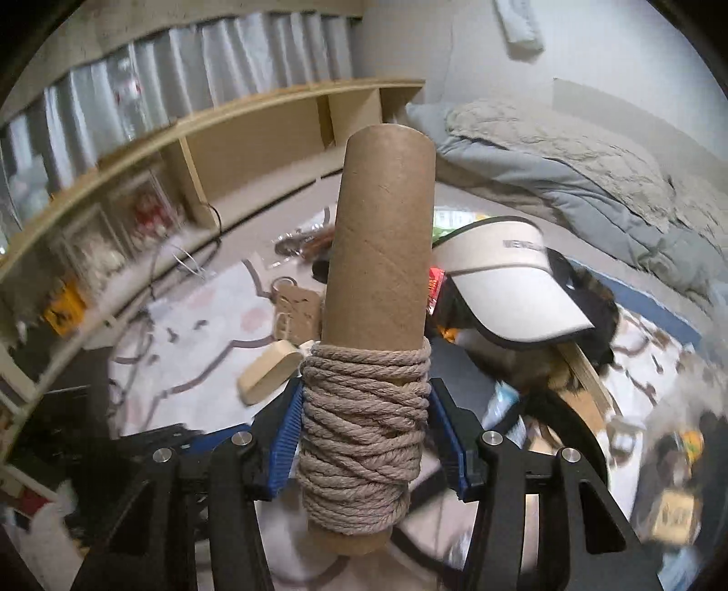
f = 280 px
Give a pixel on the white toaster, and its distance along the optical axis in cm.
not found
